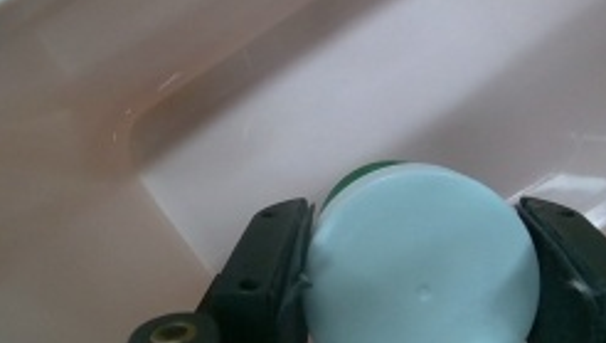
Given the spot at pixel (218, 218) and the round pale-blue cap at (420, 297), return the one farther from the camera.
The spot at pixel (218, 218)

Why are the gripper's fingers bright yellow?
The gripper's fingers are not bright yellow; they are dark, close to black.

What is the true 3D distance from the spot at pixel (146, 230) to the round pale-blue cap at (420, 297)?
About 5.4 inches

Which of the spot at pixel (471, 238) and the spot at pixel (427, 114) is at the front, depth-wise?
The spot at pixel (471, 238)

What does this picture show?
A dark gripper holds an object with a smooth, pale-blue top above a pale surface with raised sides, like the inside of a container.

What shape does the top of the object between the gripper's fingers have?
Its top is round.

